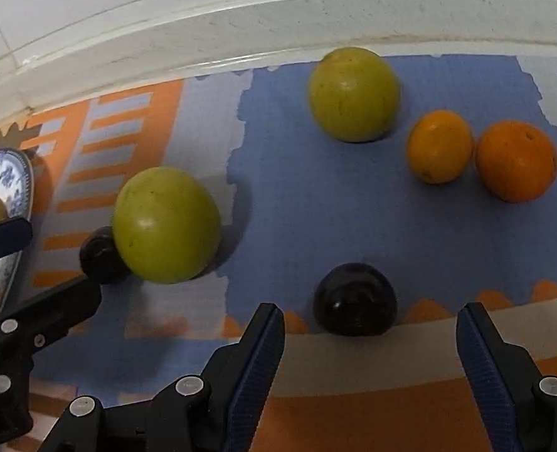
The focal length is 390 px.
**Question:** Given the point at column 235, row 108 and the point at column 463, row 179, return the one closer to the camera. Reply in plain English.
**Answer:** It looks like the point at column 463, row 179 is nearer.

**Question:** Work out how far the point at column 365, row 106 is from the camera's viewpoint. Roughly is fine. Reply in plain English.
**Answer:** 7 in.

**Question:** Is the point at column 524, row 2 nearer to the camera than the point at column 392, row 246, or the other way round? Reply in plain English.
**Answer:** I'd say the point at column 392, row 246.

**Question:** What is the distance between the camera and the point at column 390, row 239? Roughly is fine. Reply in plain English.
**Answer:** I'd estimate 7 in.

